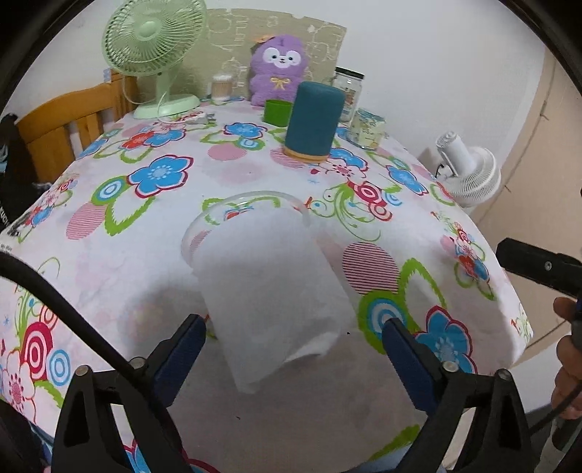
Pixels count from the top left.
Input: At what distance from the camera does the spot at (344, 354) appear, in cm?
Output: ~13.3 cm
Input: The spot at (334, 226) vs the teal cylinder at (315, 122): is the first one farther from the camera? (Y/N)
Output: N
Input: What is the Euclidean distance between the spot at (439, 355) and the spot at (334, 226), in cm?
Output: ~15.1 cm
